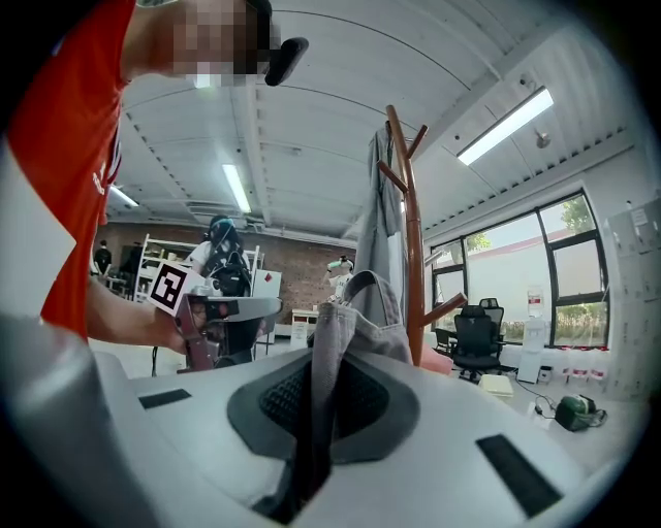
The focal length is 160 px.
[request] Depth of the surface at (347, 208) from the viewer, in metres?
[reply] Maybe 3.184 metres.
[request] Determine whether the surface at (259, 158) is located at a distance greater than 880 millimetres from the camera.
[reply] yes
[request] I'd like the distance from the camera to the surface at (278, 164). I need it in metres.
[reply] Close to 2.059 metres.
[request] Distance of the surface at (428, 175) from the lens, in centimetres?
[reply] 201.2 centimetres from the camera.
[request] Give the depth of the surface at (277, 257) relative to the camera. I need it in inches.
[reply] Its depth is about 149.4 inches.
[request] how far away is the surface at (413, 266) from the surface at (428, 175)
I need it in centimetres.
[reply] Straight line: 260.5 centimetres.
